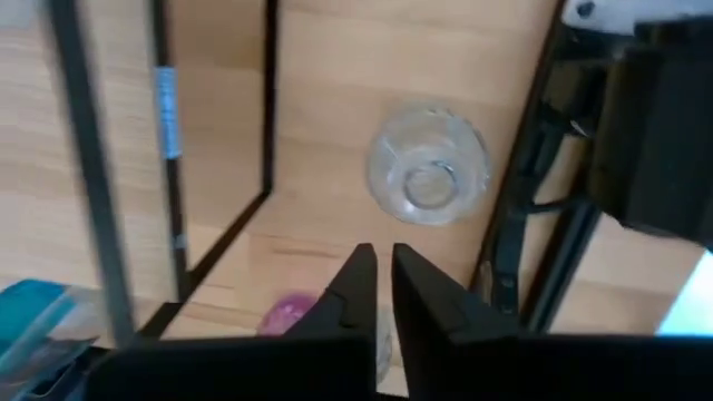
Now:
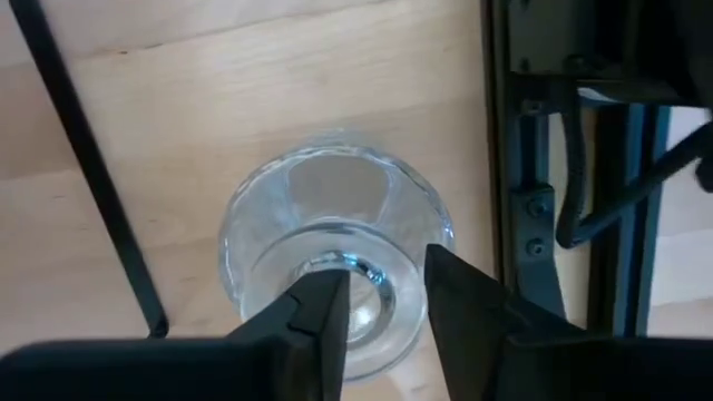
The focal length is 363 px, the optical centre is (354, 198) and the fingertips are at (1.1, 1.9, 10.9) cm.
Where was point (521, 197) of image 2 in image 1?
[521, 178]
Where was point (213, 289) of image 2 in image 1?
[308, 173]
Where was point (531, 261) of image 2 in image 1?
[513, 217]
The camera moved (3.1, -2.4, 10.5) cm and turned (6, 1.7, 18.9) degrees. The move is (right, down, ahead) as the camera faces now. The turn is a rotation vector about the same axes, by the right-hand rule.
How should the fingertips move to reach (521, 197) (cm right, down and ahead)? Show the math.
In image 1: (521, 178)
Lens distortion: small
Without the rotation = (521, 178) rotated by (-6, -1.7, -18.9) degrees = (498, 165)
Disparity in y = 165 - 197 = -32 px
Pixels from centre = 165 - 198 = -33 px
Depth = (focal length × move down - pixels from centre × move ahead) / disparity = (363 × (-2.4) - (-33) × 10.5) / (-32) = (-871.2 - (-346.5)) / (-32) = -524.7 / (-32) = 16.4 cm
Right of the camera = (x - centre x) × depth / focal length = (521 - 354) × 16.4 / 363 = 7.5 cm
Down from the camera = (y - centre y) × depth / focal length = (197 - 198) × 16.4 / 363 = 0.0 cm
Offset = (right, down, depth) - fingertips = (7.5, 0.0, 16.4) - (1.1, 1.9, 10.9) = (6.4, -1.9, 5.5) cm
Would the fingertips close on that exact spot? no
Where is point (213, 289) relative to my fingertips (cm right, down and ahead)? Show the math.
In image 1: (308, 173)
Lens distortion: small
Without the rotation = (308, 173) rotated by (-6, -1.7, -18.9) degrees = (298, 228)
Disparity in x = 298 - 213 = 85 px
Pixels from centre = 298 - 354 = -56 px
Depth = (focal length × move right - pixels from centre × move ahead) / disparity = (363 × 3.1 - (-56) × 10.5) / 85 = (1125.3 - (-588)) / 85 = 1713.3 / 85 = 20.2 cm
Right of the camera = (x - centre x) × depth / focal length = (213 - 354) × 20.2 / 363 = -7.8 cm
Down from the camera = (y - centre y) × depth / focal length = (289 - 198) × 20.2 / 363 = 5.1 cm
Offset = (right, down, depth) - fingertips = (-7.8, 5.1, 20.2) - (1.1, 1.9, 10.9) = (-8.9, 3.2, 9.3) cm
Would the fingertips close on that exact spot? no
